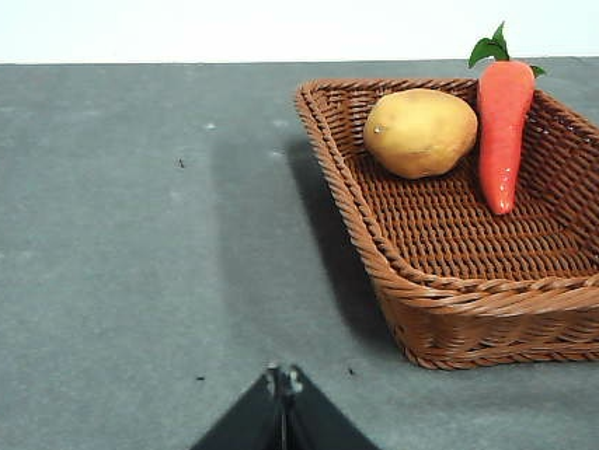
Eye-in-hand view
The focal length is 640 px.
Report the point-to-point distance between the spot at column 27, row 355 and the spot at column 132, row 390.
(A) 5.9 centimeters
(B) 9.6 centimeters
A

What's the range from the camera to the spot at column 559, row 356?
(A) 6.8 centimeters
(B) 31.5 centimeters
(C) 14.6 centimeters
B

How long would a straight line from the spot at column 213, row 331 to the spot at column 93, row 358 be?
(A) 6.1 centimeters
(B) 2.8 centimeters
A

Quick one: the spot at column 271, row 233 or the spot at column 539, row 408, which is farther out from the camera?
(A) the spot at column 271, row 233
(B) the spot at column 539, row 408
A

